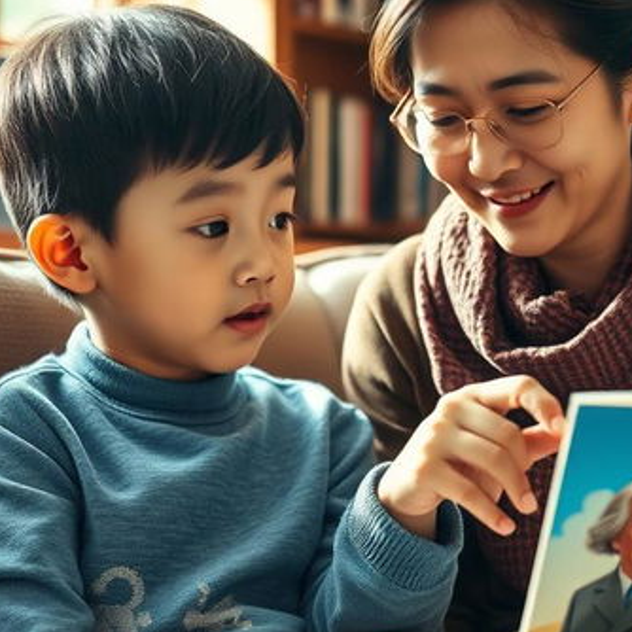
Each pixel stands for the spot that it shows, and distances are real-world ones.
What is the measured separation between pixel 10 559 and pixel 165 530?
0.14 metres

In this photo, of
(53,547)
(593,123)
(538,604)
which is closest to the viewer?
(538,604)

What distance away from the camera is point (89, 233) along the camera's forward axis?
1.34m

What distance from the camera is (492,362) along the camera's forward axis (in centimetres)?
150

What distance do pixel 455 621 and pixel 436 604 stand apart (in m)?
0.25

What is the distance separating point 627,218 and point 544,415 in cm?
52

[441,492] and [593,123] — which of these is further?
[593,123]

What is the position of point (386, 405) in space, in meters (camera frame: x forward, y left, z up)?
(1.59, -0.06, -0.08)

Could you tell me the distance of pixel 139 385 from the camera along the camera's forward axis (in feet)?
4.40

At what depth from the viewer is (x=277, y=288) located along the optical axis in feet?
4.37

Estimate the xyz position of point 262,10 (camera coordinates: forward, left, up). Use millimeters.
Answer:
(3584, 110, 624)

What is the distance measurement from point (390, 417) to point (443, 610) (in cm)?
35

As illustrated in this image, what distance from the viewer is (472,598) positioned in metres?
1.50

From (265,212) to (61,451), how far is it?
23 cm

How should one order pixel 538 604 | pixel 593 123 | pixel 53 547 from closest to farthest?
pixel 538 604
pixel 53 547
pixel 593 123

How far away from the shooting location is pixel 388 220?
3.85 meters

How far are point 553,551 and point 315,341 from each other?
0.80 metres

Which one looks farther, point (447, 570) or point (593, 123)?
point (593, 123)

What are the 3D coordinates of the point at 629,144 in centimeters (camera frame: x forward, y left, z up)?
(154, -28, 15)

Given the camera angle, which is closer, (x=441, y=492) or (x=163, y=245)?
(x=441, y=492)

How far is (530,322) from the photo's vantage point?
1518mm

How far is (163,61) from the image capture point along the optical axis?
4.39 ft

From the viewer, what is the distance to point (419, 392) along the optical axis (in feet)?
5.21
